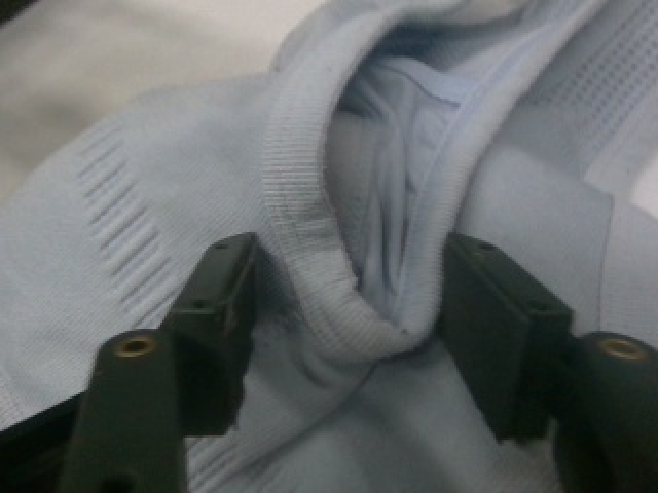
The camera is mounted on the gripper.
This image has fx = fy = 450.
estimated 3D distance, the garment at (124, 268) to the point at (44, 148) ... 16 cm
camera depth of the garment at (124, 268) ... 10 cm
estimated depth of the point at (585, 448) ... 6 cm
the point at (227, 370) to the point at (585, 448) straight line ... 5 cm
distance between the point at (535, 218) and the point at (482, 383) ... 4 cm
range to the point at (130, 95) ... 23 cm
depth of the point at (227, 370) ... 7 cm
deeper object, the point at (44, 148) vs the point at (482, 383) ... the point at (44, 148)
